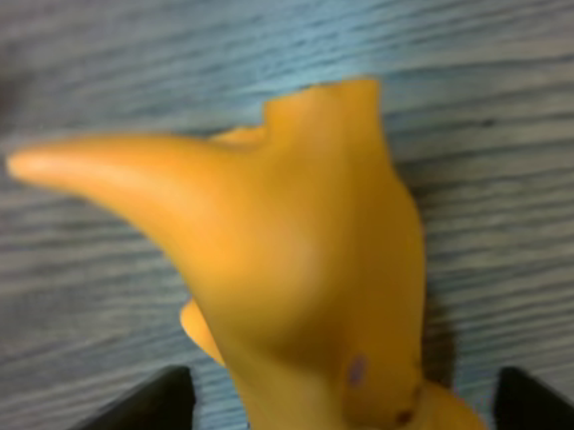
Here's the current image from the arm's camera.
Operator: To get the tool pointing straight at the yellow-orange toy, which way do I go and by how much in centimeters? Positive means right and up.
Robot: (-1.2, 4.2)
